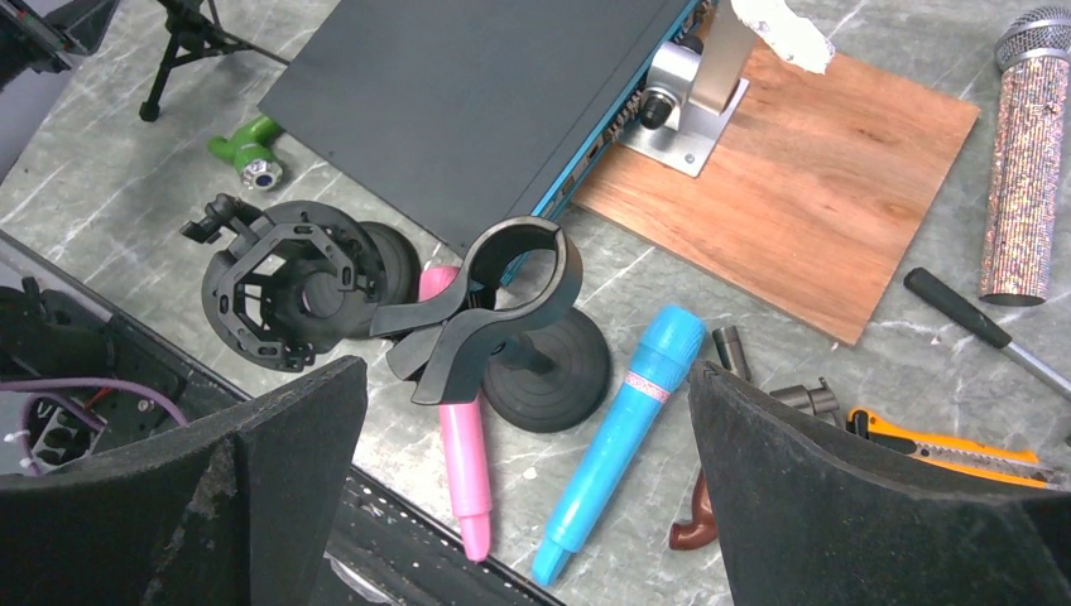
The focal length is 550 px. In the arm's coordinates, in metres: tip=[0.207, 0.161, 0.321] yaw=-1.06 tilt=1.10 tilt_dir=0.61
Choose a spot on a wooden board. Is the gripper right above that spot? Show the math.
Wooden board: at (797, 215)
Spot straight below the gripper: (608, 405)
Offset right in the image: about 0.155 m
Offset up in the image: about 0.150 m
Image right, in the arm's axes = (cos(yaw), sin(yaw)) = (cos(-1.06), sin(-1.06)) = (0.489, -0.872)
Image up, in the arm's axes = (-sin(yaw), cos(yaw)) = (0.872, 0.489)
Move = offset right * image right + offset up * image up = 0.155 * (0.489, -0.872) + 0.150 * (0.872, 0.489) = (0.207, -0.062) m
Goal = tip + move = (0.207, 0.161) + (0.207, -0.062) = (0.414, 0.099) m
Length of the move = sqrt(0.207^2 + (-0.062)^2) = 0.216 m
Lined up (within 0.02 m)? 0.216 >= 0.02, so no
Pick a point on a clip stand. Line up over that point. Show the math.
Clip stand: at (451, 359)
Spot straight below the gripper: (608, 405)
Offset right in the image: about -0.050 m
Offset up in the image: about 0.012 m
Image right, in the arm's axes = (cos(yaw), sin(yaw)) = (cos(-1.06), sin(-1.06)) = (0.489, -0.872)
Image up, in the arm's axes = (-sin(yaw), cos(yaw)) = (0.872, 0.489)
Move = offset right * image right + offset up * image up = -0.050 * (0.489, -0.872) + 0.012 * (0.872, 0.489) = (-0.014, 0.049) m
Goal = tip + move = (0.207, 0.161) + (-0.014, 0.049) = (0.193, 0.210) m
Length of the move = sqrt((-0.014)^2 + 0.049^2) = 0.051 m
Lined up already (within 0.02 m)? 0.051 >= 0.02, so no
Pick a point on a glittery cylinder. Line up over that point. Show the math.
Glittery cylinder: at (1024, 186)
Spot straight below the gripper: (608, 405)
Offset right in the image: about 0.307 m
Offset up in the image: about 0.156 m
Image right, in the arm's axes = (cos(yaw), sin(yaw)) = (cos(-1.06), sin(-1.06)) = (0.489, -0.872)
Image up, in the arm's axes = (-sin(yaw), cos(yaw)) = (0.872, 0.489)
Move = offset right * image right + offset up * image up = 0.307 * (0.489, -0.872) + 0.156 * (0.872, 0.489) = (0.286, -0.191) m
Goal = tip + move = (0.207, 0.161) + (0.286, -0.191) = (0.493, -0.030) m
Length of the move = sqrt(0.286^2 + (-0.191)^2) = 0.344 m
Lined up already (within 0.02 m)? 0.344 >= 0.02, so no
